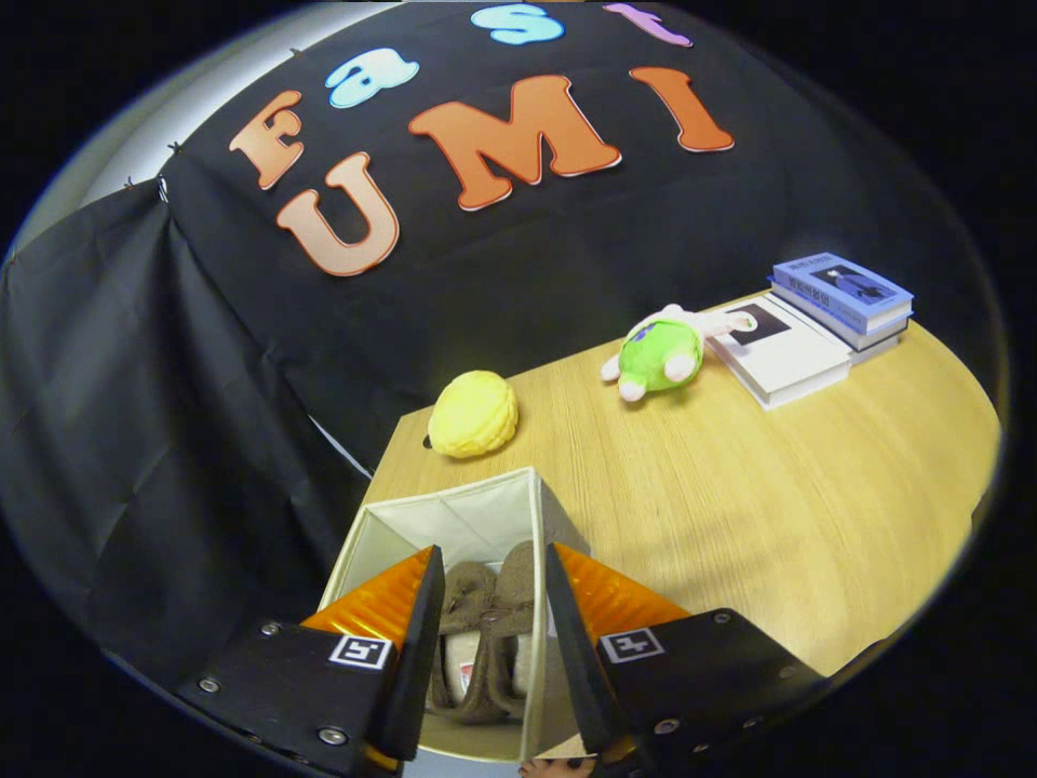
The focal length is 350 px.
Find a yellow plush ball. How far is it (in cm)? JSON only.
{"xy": [471, 414], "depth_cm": 55.3}
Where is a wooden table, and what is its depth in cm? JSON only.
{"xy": [762, 509], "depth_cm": 27.6}
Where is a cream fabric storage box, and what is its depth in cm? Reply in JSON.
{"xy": [481, 493], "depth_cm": 28.2}
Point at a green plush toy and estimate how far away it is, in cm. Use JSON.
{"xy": [658, 353], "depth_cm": 43.8}
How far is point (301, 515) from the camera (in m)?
0.812
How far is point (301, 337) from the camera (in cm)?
86.7
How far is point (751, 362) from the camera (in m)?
0.405
